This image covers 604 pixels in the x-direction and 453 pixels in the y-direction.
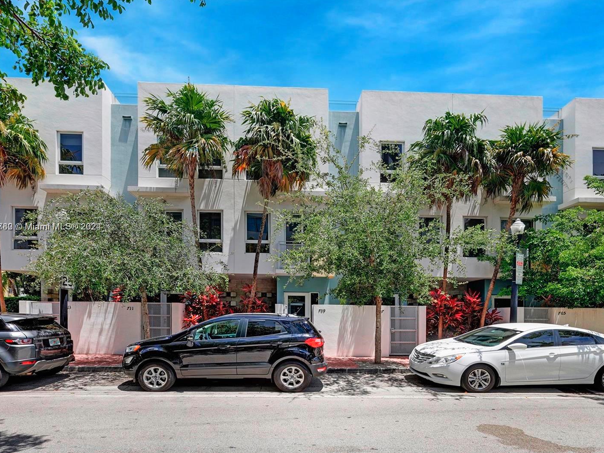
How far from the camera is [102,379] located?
1017 cm

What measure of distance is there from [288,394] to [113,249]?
5586mm

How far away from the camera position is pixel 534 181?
14.8 m

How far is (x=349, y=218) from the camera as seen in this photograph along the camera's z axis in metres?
10.6

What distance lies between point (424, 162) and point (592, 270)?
5593 mm

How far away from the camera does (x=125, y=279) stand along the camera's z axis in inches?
421

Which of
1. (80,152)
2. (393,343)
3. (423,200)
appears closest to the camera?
(423,200)

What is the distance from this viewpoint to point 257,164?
14312mm

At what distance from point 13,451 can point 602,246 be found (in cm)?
1349

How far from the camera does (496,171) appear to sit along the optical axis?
47.9 feet

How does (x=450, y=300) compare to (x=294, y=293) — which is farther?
(x=294, y=293)

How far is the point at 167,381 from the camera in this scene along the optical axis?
29.3 ft

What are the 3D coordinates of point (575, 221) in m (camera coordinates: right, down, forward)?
(8.79, -0.15, 13.82)

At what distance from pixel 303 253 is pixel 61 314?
27.0ft

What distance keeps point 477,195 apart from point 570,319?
5.26m

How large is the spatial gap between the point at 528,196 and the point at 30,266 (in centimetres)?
1583

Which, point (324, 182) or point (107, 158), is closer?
point (324, 182)

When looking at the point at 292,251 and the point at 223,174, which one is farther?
the point at 223,174

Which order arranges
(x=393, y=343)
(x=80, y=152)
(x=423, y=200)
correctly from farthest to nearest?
1. (x=80, y=152)
2. (x=393, y=343)
3. (x=423, y=200)

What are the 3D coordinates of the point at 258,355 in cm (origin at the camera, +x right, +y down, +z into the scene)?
(-89, 266, 890)

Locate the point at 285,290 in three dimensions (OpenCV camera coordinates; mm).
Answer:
(-620, 2409, 16285)

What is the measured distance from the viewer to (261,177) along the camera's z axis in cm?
1423

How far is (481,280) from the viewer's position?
1693cm
